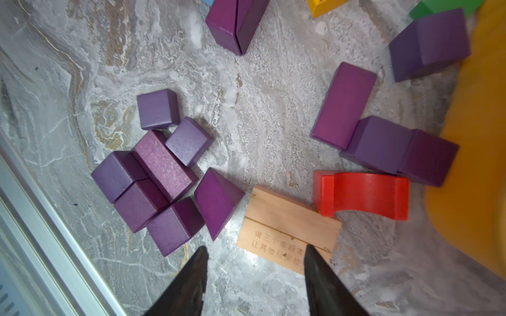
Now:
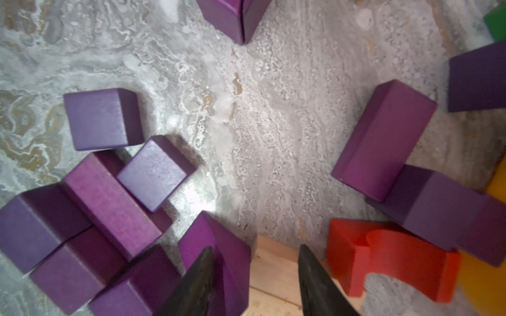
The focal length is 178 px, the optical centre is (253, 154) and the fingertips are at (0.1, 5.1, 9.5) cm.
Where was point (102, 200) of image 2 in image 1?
[155, 159]
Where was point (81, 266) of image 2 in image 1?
[144, 197]
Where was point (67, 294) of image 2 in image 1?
[134, 216]
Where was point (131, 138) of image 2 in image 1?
[173, 119]
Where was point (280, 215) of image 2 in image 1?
[274, 170]
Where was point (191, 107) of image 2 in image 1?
[210, 99]
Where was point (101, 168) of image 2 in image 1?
[155, 139]
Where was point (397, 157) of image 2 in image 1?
[353, 115]
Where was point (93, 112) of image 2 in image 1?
[152, 104]
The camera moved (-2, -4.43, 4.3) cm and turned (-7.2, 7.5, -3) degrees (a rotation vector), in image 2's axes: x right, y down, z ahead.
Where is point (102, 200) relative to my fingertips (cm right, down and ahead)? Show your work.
In image 1: (155, 159)
Lens distortion: small
Corrected for the turn = (155, 159) rotated by (7.2, -7.5, 3) degrees = (122, 130)
Disparity in y = 130 - 200 = -70 px
Pixels from centre = 130 - 154 = -24 px
Depth = (focal length × move down - pixels from centre × move ahead) / disparity = (178 × (-4.43) - (-24) × 4.3) / (-70) = (-788.54 - (-103.2)) / (-70) = -685.34 / (-70) = 9.8 cm
Right of the camera ≈ -8.3 cm
Down from the camera ≈ 2.3 cm
Offset = (right, down, depth) - fingertips = (-8.3, 2.3, 9.8) - (0.1, 5.1, 9.5) = (-8.4, -2.8, 0.3) cm
Would the fingertips close on that exact spot? no
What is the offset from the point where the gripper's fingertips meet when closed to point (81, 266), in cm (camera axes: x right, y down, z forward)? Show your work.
In image 1: (144, 197)
Lens distortion: small
Corrected for the turn = (144, 197) rotated by (7.2, -7.5, 3) degrees = (110, 170)
Disparity in y = 170 - 266 = -96 px
Pixels from centre = 170 - 154 = 16 px
Depth = (focal length × move down - pixels from centre × move ahead) / disparity = (178 × (-4.43) - 16 × 4.3) / (-96) = (-788.54 - 68.8) / (-96) = -857.34 / (-96) = 8.9 cm
Right of the camera ≈ -8.6 cm
Down from the camera ≈ 5.3 cm
Offset = (right, down, depth) - fingertips = (-8.6, 5.3, 8.9) - (0.1, 5.1, 9.5) = (-8.7, 0.2, -0.6) cm
Would the fingertips close on that exact spot? no
